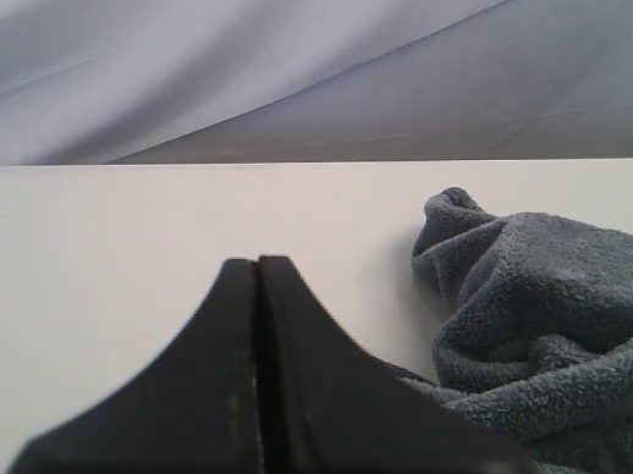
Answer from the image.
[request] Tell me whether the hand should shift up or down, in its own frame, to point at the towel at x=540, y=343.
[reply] down
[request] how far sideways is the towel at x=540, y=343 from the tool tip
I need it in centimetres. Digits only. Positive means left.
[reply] -14.3
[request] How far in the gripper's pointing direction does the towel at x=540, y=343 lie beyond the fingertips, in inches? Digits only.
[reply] 6.0
